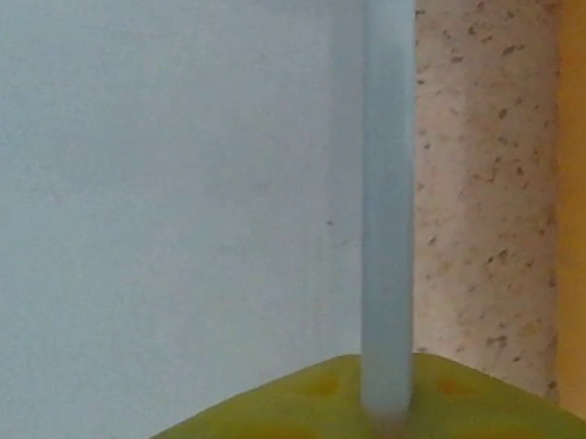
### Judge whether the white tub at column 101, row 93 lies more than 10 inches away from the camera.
no

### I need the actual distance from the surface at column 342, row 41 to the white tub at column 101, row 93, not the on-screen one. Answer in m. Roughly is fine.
~0.07 metres

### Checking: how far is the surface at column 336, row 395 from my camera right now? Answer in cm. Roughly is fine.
~8 centimetres

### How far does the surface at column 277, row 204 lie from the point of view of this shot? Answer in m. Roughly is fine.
~0.18 metres

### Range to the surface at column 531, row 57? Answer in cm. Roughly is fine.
~17 centimetres

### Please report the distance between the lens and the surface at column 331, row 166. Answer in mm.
~179 millimetres

